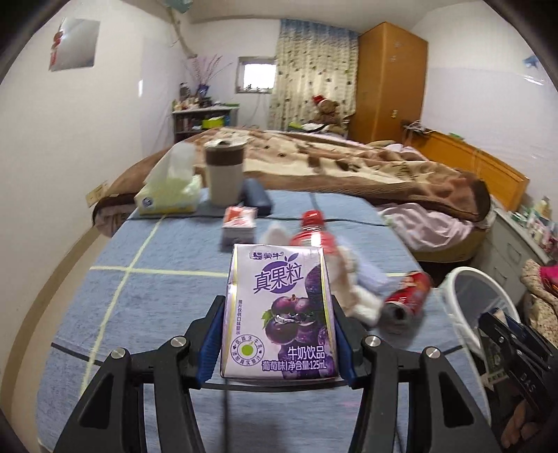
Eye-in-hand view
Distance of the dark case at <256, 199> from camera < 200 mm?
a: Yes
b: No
b
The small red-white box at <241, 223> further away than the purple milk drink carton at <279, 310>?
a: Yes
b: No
a
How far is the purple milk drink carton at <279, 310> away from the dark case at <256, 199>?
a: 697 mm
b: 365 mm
b
